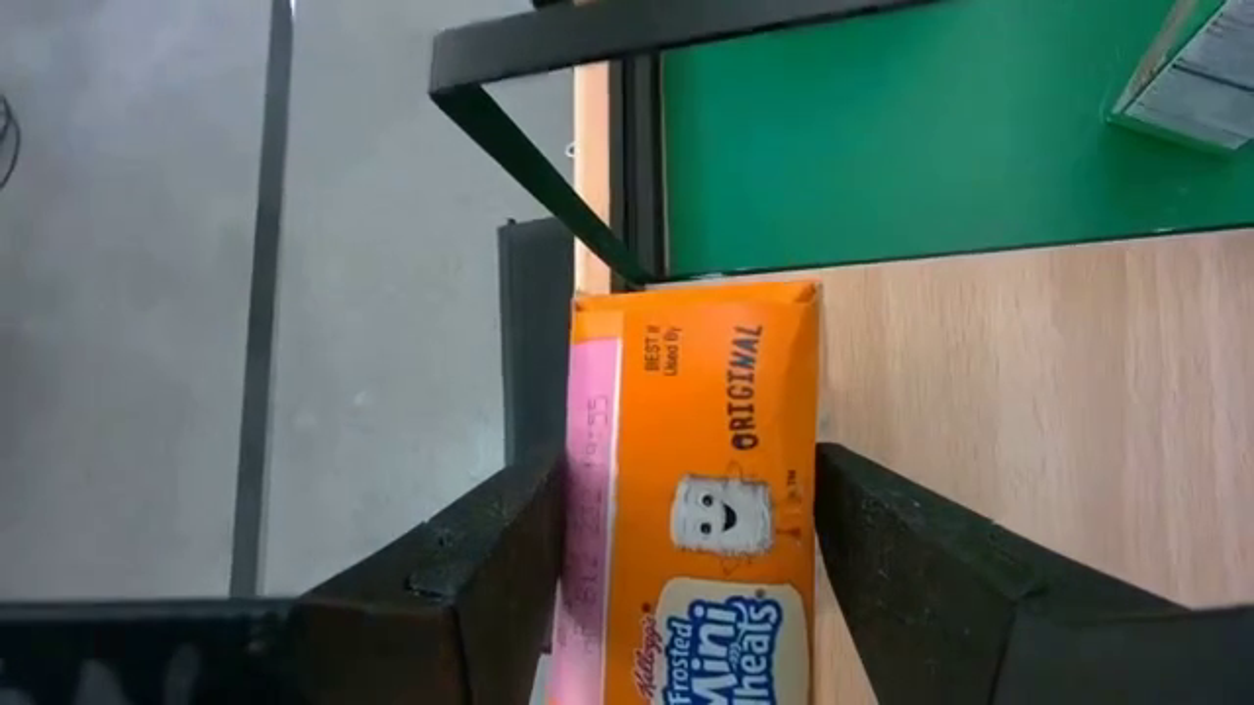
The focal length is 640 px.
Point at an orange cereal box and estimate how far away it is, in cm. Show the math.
Position in the image: (686, 594)
Edge pixels: (566, 491), (811, 495)
Size in pixels = √((811 - 566)² + (495 - 491)²) = 245 px
Physical size ≈ 3.6 cm
Depth = focal length × physical size / size in pixels = 640 × 3.6 / 245 = 9.4 cm
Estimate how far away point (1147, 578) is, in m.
0.17
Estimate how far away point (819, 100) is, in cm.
26.3
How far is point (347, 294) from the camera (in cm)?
132.0
